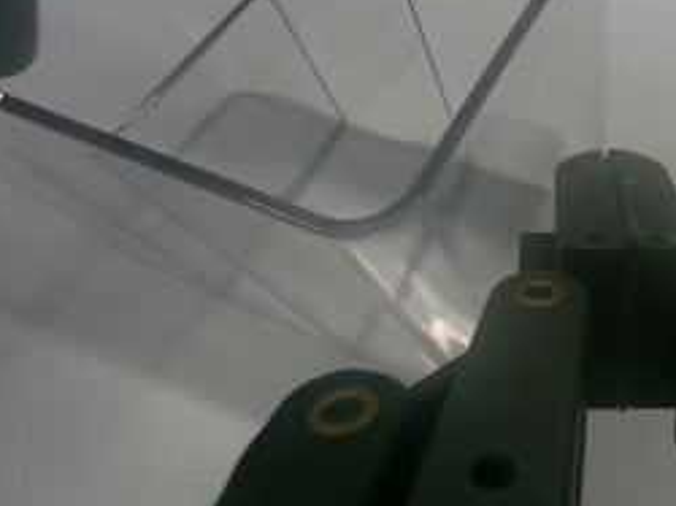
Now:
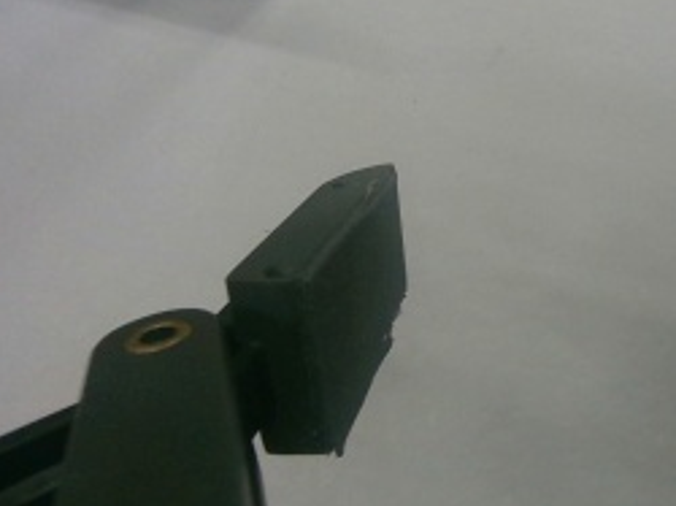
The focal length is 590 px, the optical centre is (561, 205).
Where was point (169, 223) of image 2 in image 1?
out of view
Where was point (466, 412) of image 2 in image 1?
out of view
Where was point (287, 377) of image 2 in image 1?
on the gripper
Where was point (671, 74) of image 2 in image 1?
out of view
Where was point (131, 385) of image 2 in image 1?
on the gripper
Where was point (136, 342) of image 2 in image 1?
on the gripper
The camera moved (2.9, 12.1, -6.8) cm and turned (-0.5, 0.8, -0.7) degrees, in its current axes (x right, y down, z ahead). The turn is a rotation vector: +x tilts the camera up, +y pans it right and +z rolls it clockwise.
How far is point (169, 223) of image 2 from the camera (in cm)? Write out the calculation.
Same point in image 1: out of view, so can't triangulate
Depth ≈ 15.4 cm
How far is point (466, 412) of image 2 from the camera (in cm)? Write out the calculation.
Same point in image 1: out of view, so can't triangulate
Depth ≈ 12.5 cm
